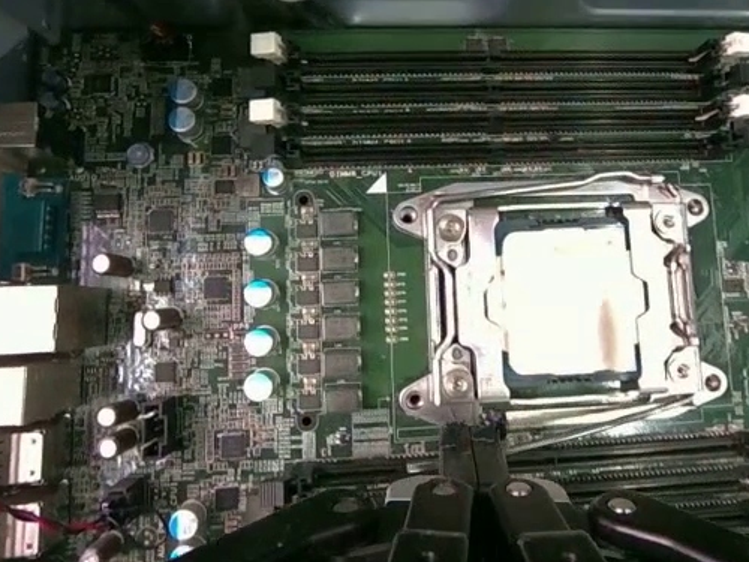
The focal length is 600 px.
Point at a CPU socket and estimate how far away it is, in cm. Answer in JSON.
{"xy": [562, 288], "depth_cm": 18.1}
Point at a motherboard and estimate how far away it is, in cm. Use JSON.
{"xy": [625, 240], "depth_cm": 18.7}
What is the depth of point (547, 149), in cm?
19.4
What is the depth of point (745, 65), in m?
0.186
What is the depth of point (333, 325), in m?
0.175
